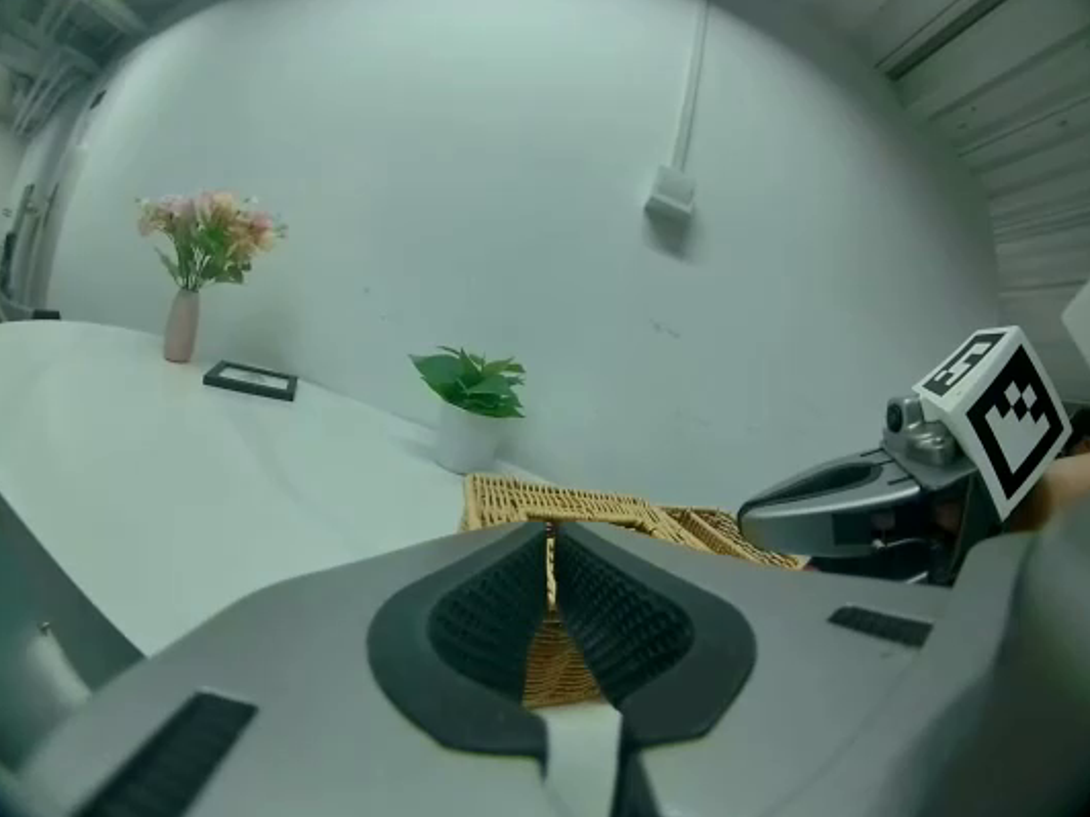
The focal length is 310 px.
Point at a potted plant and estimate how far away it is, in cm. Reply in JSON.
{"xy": [476, 388], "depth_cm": 40.9}
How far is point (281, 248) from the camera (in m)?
0.54
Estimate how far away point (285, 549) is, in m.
0.17
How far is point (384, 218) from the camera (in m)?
0.56
